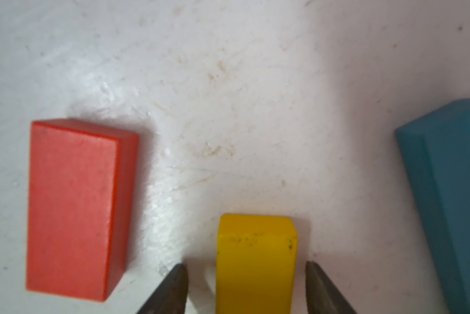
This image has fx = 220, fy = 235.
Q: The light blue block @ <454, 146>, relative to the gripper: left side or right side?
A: Going by the photo, right.
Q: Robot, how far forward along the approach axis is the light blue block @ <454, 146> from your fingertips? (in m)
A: Still 0.008 m.
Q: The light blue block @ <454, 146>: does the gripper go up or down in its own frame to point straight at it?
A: Move the gripper up.
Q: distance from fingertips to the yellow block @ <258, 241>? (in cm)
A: 2.5 cm from the fingertips.
